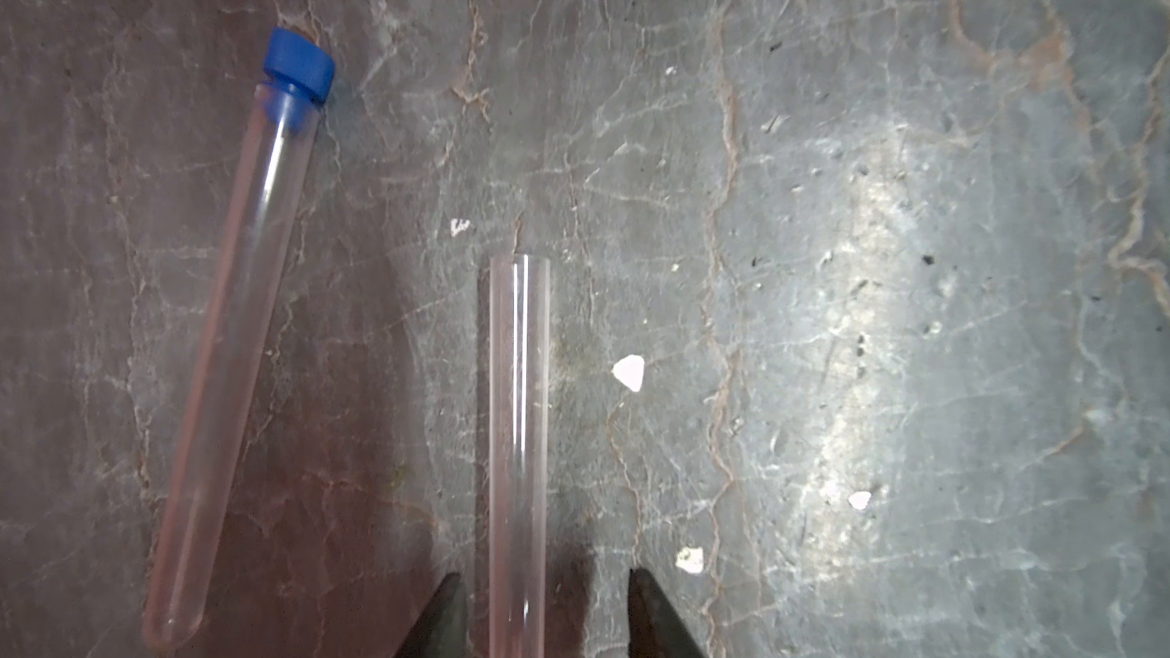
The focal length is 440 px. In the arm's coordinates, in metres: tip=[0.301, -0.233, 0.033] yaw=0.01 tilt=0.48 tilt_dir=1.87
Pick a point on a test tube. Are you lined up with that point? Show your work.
Test tube: at (519, 272)
Spot straight below the gripper: (563, 542)
Gap right in the image: about -0.011 m
Gap up in the image: about 0.069 m
Image right, in the arm's axes = (cos(yaw), sin(yaw)) = (cos(0.01), sin(0.01)) = (1.000, 0.010)
Image up, in the arm's axes = (-sin(yaw), cos(yaw)) = (-0.010, 1.000)
Move = gap right * image right + gap up * image up = -0.011 * (1.000, 0.010) + 0.069 * (-0.010, 1.000) = (-0.012, 0.069) m
New position = tip + move = (0.301, -0.233) + (-0.012, 0.069) = (0.289, -0.164) m
Distance to move = sqrt((-0.012)^2 + 0.069^2) = 0.070 m
Lined up (within 0.02 m)? 0.070 >= 0.02, so no
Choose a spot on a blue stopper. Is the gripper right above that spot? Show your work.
Blue stopper: at (299, 65)
Spot straight below the gripper: (563, 542)
Gap right in the image: about -0.068 m
Gap up in the image: about 0.121 m
Image right, in the arm's axes = (cos(yaw), sin(yaw)) = (cos(0.01), sin(0.01)) = (1.000, 0.010)
Image up, in the arm's axes = (-sin(yaw), cos(yaw)) = (-0.010, 1.000)
Move = gap right * image right + gap up * image up = -0.068 * (1.000, 0.010) + 0.121 * (-0.010, 1.000) = (-0.069, 0.120) m
New position = tip + move = (0.301, -0.233) + (-0.069, 0.120) = (0.232, -0.113) m
Distance to move = sqrt((-0.069)^2 + 0.120^2) = 0.138 m
Lined up (within 0.02 m)? 0.138 >= 0.02, so no
